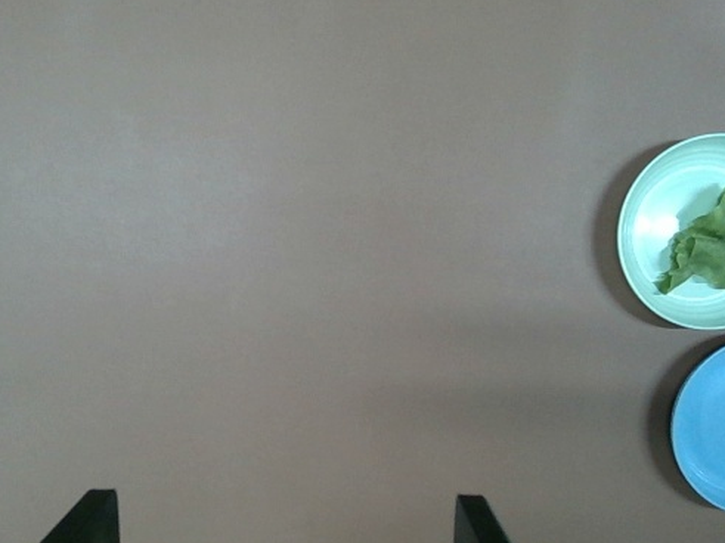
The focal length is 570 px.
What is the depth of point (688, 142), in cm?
56.2
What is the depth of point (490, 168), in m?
0.593
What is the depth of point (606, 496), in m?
0.626
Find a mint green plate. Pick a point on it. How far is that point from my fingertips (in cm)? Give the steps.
Where the fingertips would meet: at (287, 522), depth ≈ 16.4 cm
Mint green plate: at (678, 188), depth ≈ 58.4 cm
Forward = object depth - fingertip depth = 58.4 - 16.4 = 42.0 cm
Right of the fingertips ≈ 37.5 cm
Down from the fingertips ≈ -18.4 cm
Straight-line distance = sqrt(forward^2 + right^2 + down^2) = sqrt(42.0^2 + 37.5^2 + (-18.4)^2) = 59.2 cm
